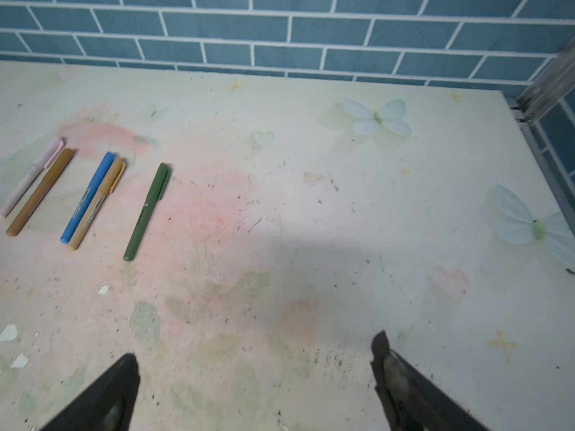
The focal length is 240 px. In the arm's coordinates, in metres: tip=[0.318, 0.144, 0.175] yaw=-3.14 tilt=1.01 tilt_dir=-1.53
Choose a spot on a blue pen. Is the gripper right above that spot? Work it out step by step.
Blue pen: pixel (110, 156)
Where the gripper would land: (261, 376)
Gap right in the image: about -0.217 m
Gap up in the image: about 0.262 m
Image right, in the arm's axes = (cos(yaw), sin(yaw)) = (cos(-3.14), sin(-3.14)) = (-1.000, -0.002)
Image up, in the arm's axes = (-sin(yaw), cos(yaw)) = (0.002, -1.000)
Move = gap right * image right + gap up * image up = -0.217 * (-1.000, -0.002) + 0.262 * (0.002, -1.000) = (0.218, -0.262) m
Goal = tip + move = (0.318, 0.144) + (0.218, -0.262) = (0.536, -0.118) m
Length of the move = sqrt(0.218^2 + (-0.262)^2) = 0.341 m
Lined up (within 0.02 m)? 0.341 >= 0.02, so no
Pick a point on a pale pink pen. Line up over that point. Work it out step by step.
Pale pink pen: pixel (47, 156)
Where the gripper would land: (261, 376)
Gap right in the image: about -0.317 m
Gap up in the image: about 0.272 m
Image right, in the arm's axes = (cos(yaw), sin(yaw)) = (cos(-3.14), sin(-3.14)) = (-1.000, -0.002)
Image up, in the arm's axes = (-sin(yaw), cos(yaw)) = (0.002, -1.000)
Move = gap right * image right + gap up * image up = -0.317 * (-1.000, -0.002) + 0.272 * (0.002, -1.000) = (0.318, -0.271) m
Goal = tip + move = (0.318, 0.144) + (0.318, -0.271) = (0.636, -0.127) m
Length of the move = sqrt(0.318^2 + (-0.271)^2) = 0.418 m
Lined up before moving (within 0.02 m)? 0.418 >= 0.02, so no
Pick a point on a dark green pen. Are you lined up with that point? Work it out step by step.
Dark green pen: pixel (162, 175)
Where the gripper would land: (261, 376)
Gap right in the image: about -0.133 m
Gap up in the image: about 0.228 m
Image right, in the arm's axes = (cos(yaw), sin(yaw)) = (cos(-3.14), sin(-3.14)) = (-1.000, -0.002)
Image up, in the arm's axes = (-sin(yaw), cos(yaw)) = (0.002, -1.000)
Move = gap right * image right + gap up * image up = -0.133 * (-1.000, -0.002) + 0.228 * (0.002, -1.000) = (0.133, -0.228) m
Goal = tip + move = (0.318, 0.144) + (0.133, -0.228) = (0.451, -0.084) m
Length of the move = sqrt(0.133^2 + (-0.228)^2) = 0.264 m
Lined up (within 0.02 m)? 0.264 >= 0.02, so no
